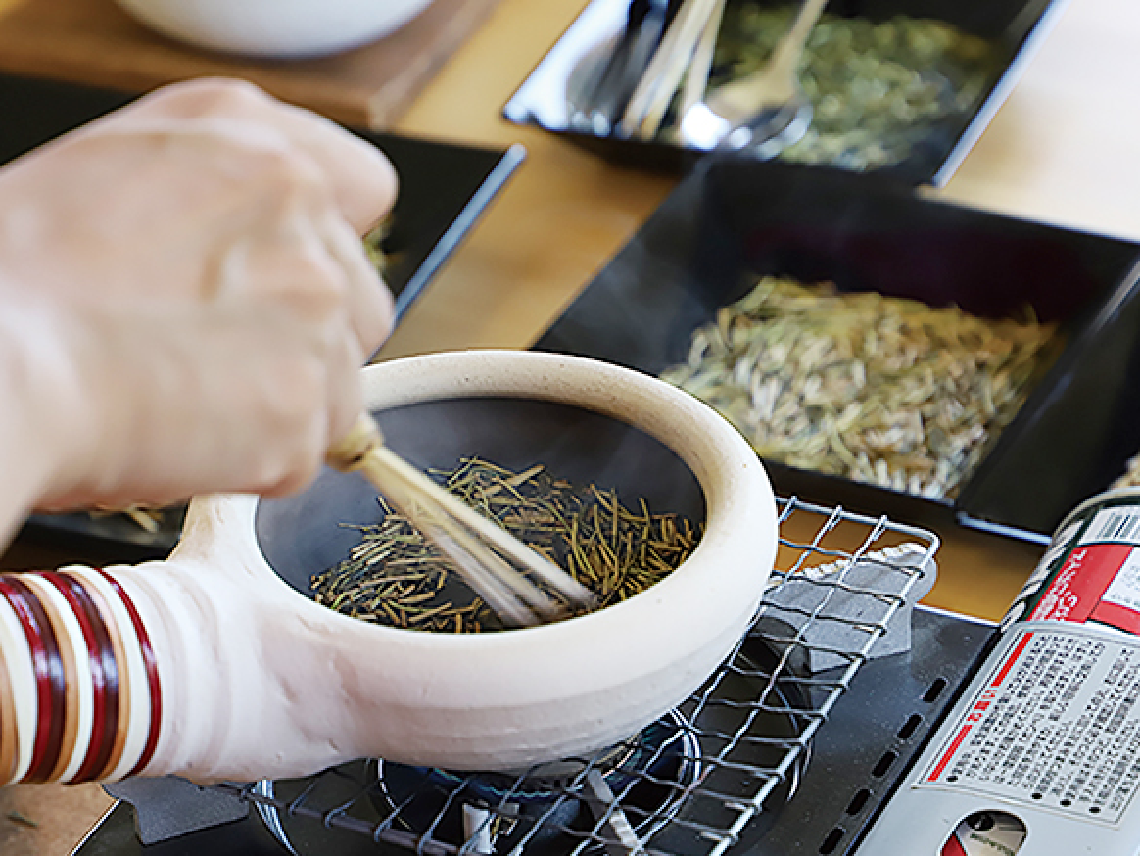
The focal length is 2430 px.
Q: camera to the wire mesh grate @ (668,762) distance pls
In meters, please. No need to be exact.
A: 0.64 m
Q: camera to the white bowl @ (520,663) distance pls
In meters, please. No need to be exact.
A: 0.56 m
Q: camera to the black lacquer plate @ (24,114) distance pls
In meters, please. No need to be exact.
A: 1.13 m
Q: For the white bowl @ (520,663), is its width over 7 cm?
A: yes
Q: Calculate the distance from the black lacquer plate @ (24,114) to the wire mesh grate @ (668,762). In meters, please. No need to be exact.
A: 0.60 m
